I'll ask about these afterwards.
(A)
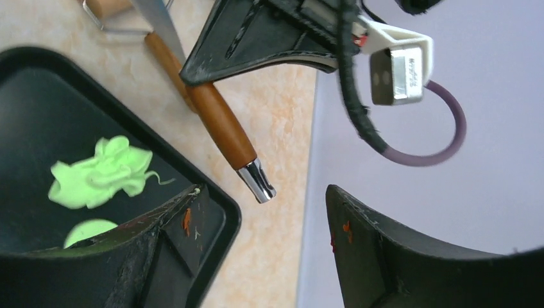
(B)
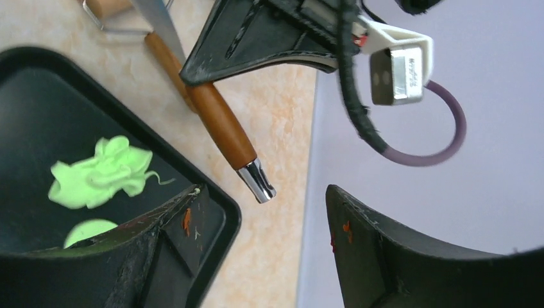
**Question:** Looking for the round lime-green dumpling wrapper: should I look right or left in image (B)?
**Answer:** Left.

